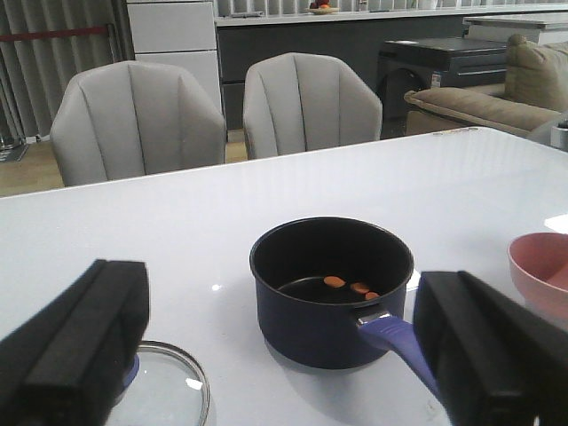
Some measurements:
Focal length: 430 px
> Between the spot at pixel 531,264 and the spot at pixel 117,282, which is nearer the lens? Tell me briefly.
Closer: the spot at pixel 117,282
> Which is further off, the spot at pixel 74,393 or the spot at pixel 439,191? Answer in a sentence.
I think the spot at pixel 439,191.
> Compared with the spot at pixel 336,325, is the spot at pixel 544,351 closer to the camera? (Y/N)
Y.
